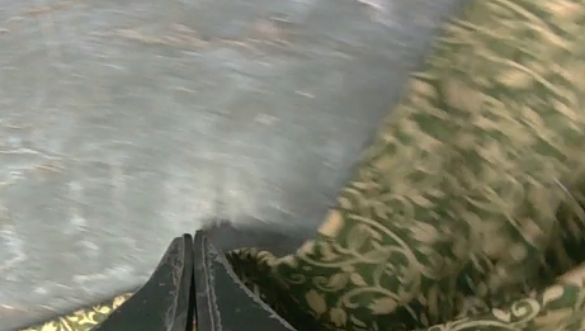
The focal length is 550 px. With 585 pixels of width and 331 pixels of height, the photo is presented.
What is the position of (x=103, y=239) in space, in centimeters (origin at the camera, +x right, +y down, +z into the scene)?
(-5.7, 2.2, 15.8)

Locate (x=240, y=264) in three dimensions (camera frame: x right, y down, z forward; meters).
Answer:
(-0.014, 0.026, 0.145)

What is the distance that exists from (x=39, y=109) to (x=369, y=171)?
101 millimetres

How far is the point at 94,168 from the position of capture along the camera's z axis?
158 millimetres

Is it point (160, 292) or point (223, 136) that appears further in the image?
point (223, 136)

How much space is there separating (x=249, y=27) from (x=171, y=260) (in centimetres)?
6.6

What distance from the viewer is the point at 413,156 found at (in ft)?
0.434

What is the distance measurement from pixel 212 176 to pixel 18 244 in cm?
7.1

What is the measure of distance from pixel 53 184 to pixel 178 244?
0.055 m

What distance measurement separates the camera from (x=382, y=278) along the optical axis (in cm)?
13.3

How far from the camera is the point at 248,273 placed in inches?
5.64

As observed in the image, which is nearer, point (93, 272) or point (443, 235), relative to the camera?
point (443, 235)

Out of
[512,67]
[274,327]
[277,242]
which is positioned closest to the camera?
[274,327]

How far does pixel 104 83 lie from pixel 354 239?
84mm

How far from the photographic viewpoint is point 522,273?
127mm

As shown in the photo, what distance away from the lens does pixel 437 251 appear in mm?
131

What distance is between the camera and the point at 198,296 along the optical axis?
99 millimetres

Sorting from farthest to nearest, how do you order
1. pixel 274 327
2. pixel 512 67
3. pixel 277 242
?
pixel 277 242, pixel 512 67, pixel 274 327

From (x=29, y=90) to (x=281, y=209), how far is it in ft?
0.286

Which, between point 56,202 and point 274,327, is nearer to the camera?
point 274,327

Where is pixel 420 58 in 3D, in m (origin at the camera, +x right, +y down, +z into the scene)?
(0.030, -0.025, 0.139)

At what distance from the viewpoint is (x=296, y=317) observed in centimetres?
13.7

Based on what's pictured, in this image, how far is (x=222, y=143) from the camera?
0.490 feet
